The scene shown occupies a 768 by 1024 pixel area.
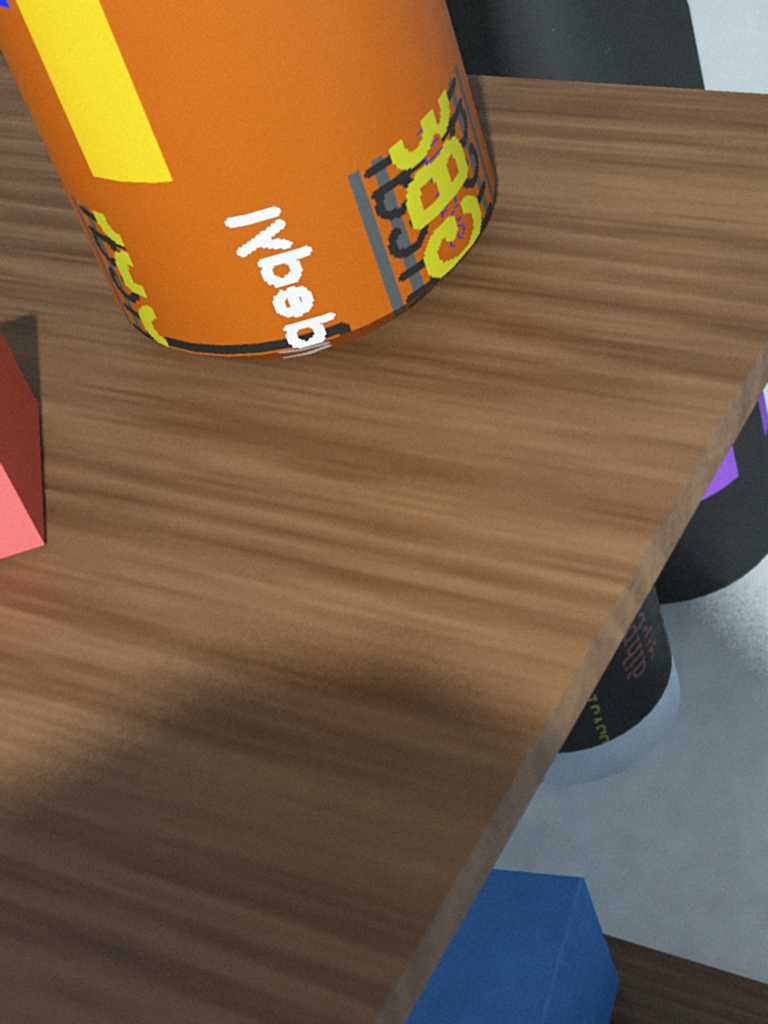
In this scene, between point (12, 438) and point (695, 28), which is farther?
point (695, 28)

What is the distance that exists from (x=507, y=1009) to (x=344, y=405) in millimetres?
238

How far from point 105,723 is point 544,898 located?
268 millimetres

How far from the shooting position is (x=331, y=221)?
0.288m

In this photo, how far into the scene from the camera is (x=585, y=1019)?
517 millimetres

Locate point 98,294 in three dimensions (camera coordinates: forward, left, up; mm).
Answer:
(337, 47, 36)

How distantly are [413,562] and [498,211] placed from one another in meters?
0.077

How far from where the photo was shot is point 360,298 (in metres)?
0.298

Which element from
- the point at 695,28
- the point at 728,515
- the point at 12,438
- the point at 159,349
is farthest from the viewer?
the point at 695,28

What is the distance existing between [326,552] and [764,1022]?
0.299 m

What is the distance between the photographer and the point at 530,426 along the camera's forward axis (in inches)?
11.17

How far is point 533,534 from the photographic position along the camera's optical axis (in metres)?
0.268

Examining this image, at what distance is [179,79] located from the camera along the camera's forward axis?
0.270 meters

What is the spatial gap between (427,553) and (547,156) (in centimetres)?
9.0

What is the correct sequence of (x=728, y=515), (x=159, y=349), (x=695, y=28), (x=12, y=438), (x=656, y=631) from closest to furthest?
(x=12, y=438)
(x=159, y=349)
(x=656, y=631)
(x=728, y=515)
(x=695, y=28)

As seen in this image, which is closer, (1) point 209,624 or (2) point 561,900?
(1) point 209,624

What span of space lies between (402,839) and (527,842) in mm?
365

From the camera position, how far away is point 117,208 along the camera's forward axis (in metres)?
0.292

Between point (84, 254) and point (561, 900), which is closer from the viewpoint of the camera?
point (84, 254)

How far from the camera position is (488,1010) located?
492 mm

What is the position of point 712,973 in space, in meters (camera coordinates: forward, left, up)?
(0.540, -0.087, -0.123)

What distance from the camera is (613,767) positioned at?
0.602 metres

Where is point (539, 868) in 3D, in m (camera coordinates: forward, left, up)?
(0.587, -0.045, -0.103)
